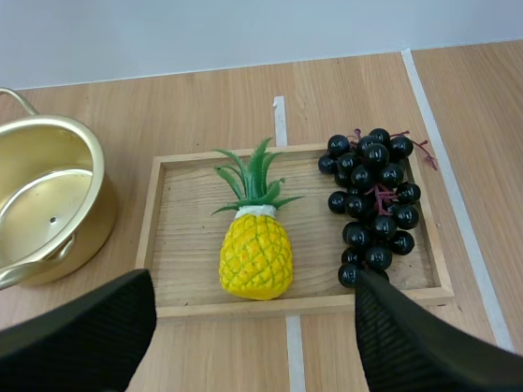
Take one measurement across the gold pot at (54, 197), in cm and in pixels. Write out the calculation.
Actual size ≈ 15.0 cm
Opposite edges: (55, 116), (55, 279)
Size in pixels = 279 - 116 = 163 px
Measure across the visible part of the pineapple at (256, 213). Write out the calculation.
Actual size ≈ 11.9 cm
Opposite edges: (254, 298), (258, 147)
Size in pixels = sqrt((258 - 254)^2 + (298 - 147)^2) = 151 px
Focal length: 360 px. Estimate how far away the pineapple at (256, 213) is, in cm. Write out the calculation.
Distance = focal length * actual size / size in pixels = 360 * 11.9 / 151 = 28.4 cm
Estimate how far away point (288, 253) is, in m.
0.281
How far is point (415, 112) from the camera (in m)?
0.403
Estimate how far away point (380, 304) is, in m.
0.092
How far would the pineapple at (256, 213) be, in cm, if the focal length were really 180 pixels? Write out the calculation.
Distance = focal length * actual size / size in pixels = 180 * 11.9 / 151 = 14.2 cm
